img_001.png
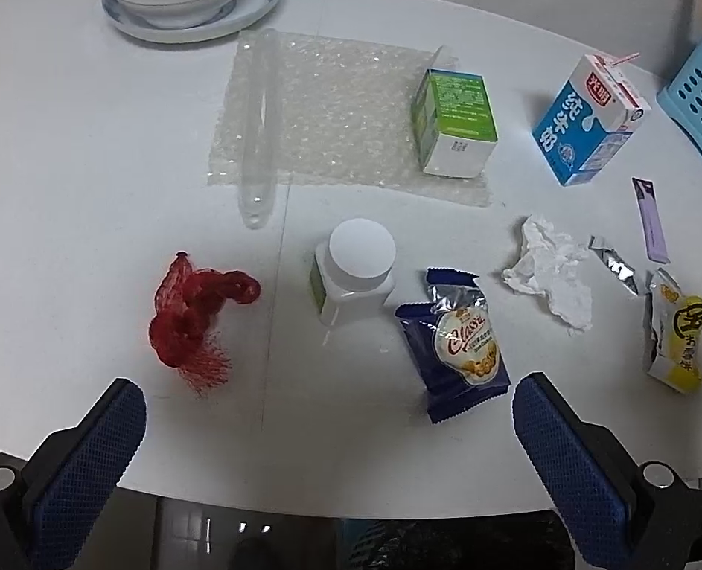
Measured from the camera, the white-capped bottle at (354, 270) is 23.7 cm away.
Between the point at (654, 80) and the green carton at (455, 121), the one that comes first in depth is the green carton at (455, 121).
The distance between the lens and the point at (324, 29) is 42.3 cm.
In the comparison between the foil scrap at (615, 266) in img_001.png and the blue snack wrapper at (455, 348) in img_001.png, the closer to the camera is the blue snack wrapper.
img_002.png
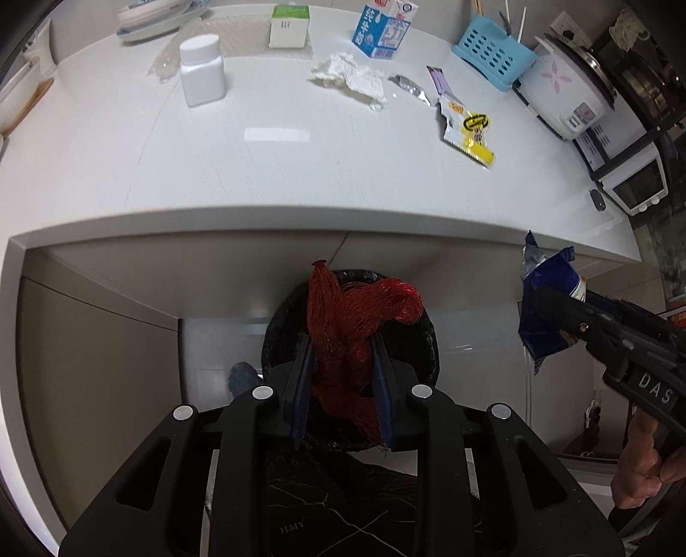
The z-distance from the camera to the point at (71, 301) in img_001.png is 26.7 cm.
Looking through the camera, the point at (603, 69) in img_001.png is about 30.5 cm away.
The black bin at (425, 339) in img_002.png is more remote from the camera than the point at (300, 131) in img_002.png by 21.8 cm.
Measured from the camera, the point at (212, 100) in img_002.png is 19.1 cm away.
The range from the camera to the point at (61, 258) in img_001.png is 27.7 cm.
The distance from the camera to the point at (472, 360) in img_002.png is 113.9 cm.
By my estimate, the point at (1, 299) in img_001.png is 25.5 cm from the camera.
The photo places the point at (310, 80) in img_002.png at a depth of 22.8 cm.
